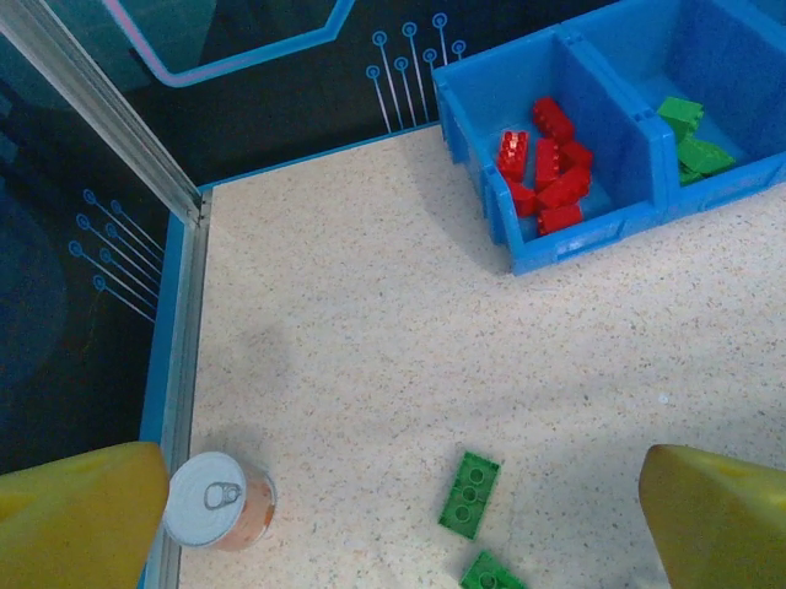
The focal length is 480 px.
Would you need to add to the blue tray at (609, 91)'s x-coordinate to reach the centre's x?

no

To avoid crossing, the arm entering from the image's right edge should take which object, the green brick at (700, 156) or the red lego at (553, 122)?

the green brick

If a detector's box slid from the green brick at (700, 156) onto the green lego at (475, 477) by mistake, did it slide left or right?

left

